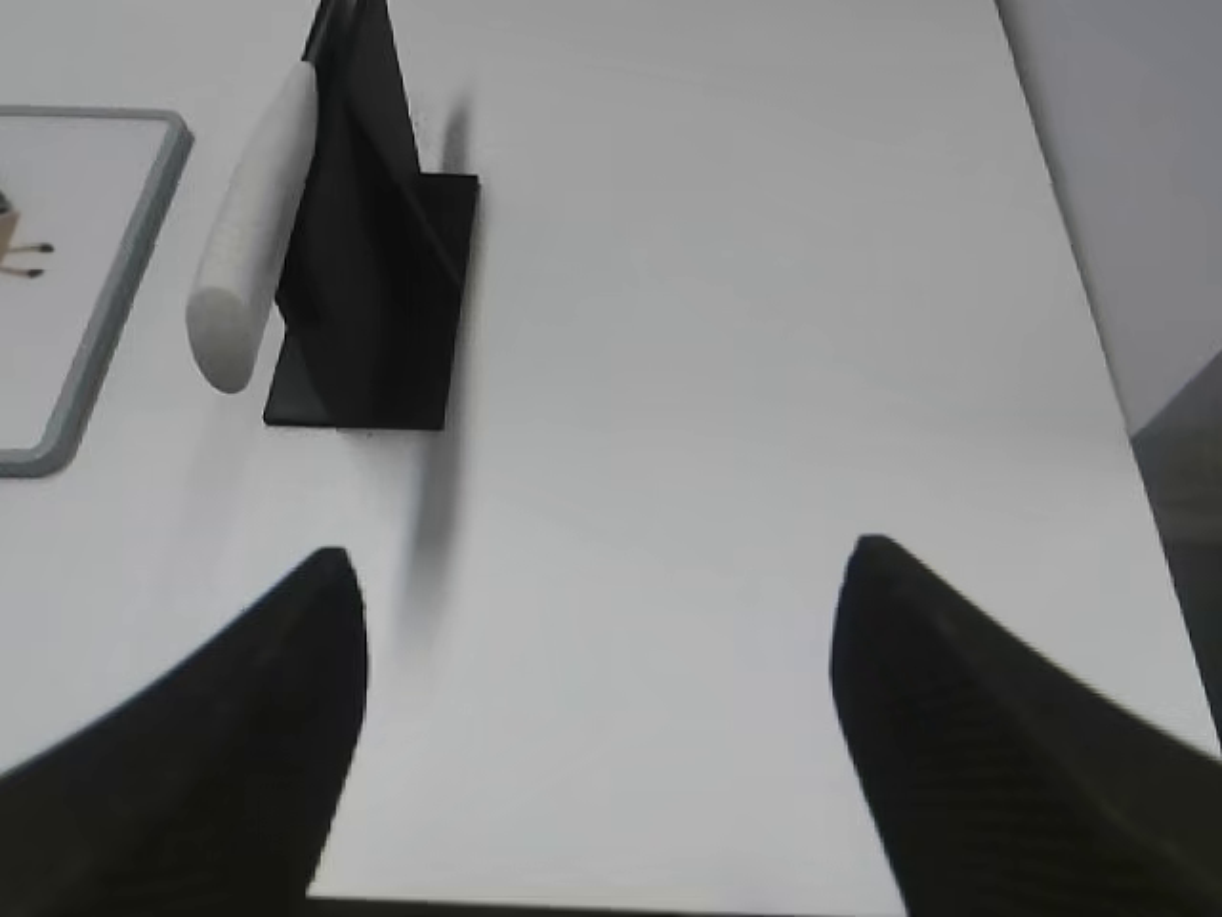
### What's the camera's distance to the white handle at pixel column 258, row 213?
around 0.293 m

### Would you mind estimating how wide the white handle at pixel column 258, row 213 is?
around 0.023 m

